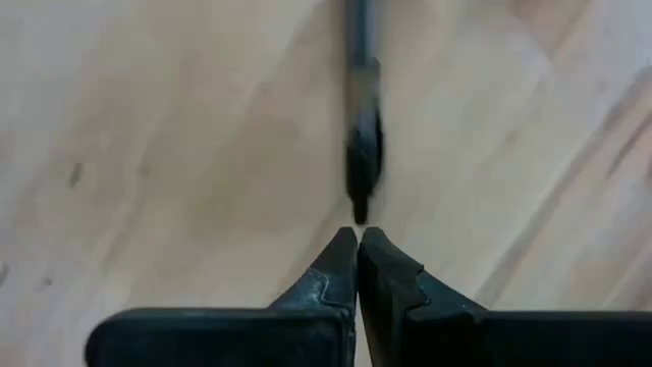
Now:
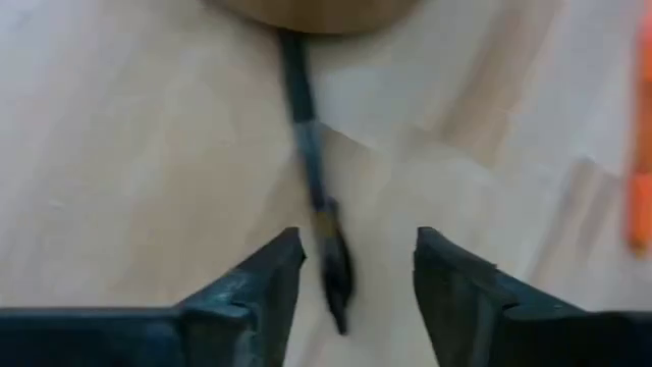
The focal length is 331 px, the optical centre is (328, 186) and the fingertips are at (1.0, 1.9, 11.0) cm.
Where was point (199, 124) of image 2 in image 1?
out of view
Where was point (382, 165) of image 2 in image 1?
[437, 35]
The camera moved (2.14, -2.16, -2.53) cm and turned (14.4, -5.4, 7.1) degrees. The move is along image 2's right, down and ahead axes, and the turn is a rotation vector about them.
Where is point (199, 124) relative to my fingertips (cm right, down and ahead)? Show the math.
Same point in image 1: out of view, so can't triangulate
Depth ≈ 13.2 cm
Right of the camera = (x - centre x) × depth / focal length = (199 - 328) × 13.2 / 331 = -5.1 cm
Down from the camera = (y - centre y) × depth / focal length = (124 - 186) × 13.2 / 331 = -2.5 cm
From the fingertips = (right, down, depth) - fingertips = (-5.1, -2.5, 13.2) - (1.0, 1.9, 11.0) = (-6.1, -4.4, 2.2) cm
Between the fingers? no
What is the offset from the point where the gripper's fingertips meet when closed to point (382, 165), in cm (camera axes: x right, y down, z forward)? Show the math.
Same point in image 1: (437, 35)
Lens distortion: small
Corrected for the turn = (437, 35) rotated by (-14.4, 5.4, -7.1) degrees = (448, 110)
Parallax in x = 448 - 382 = 66 px
Pixels from centre = 448 - 328 = 120 px
Depth = (focal length × move right - pixels from centre × move ahead) / parallax = (331 × 2.14 - 120 × (-2.53)) / 66 = (708.34 - (-303.6)) / 66 = 1011.94 / 66 = 15.3 cm
Right of the camera = (x - centre x) × depth / focal length = (382 - 328) × 15.3 / 331 = 2.5 cm
Down from the camera = (y - centre y) × depth / focal length = (165 - 186) × 15.3 / 331 = -1.0 cm
From the fingertips = (right, down, depth) - fingertips = (2.5, -1.0, 15.3) - (1.0, 1.9, 11.0) = (1.5, -2.9, 4.3) cm
Between the fingers? no
